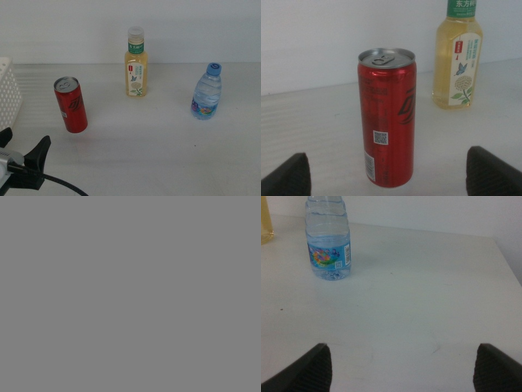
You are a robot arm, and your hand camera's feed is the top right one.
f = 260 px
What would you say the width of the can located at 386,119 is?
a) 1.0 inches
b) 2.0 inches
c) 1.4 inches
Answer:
b
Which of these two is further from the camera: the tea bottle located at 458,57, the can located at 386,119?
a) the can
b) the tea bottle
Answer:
b
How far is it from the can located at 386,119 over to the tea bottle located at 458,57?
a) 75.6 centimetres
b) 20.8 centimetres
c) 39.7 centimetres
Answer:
b
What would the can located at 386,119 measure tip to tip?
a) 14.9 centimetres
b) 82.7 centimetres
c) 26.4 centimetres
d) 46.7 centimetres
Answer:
a
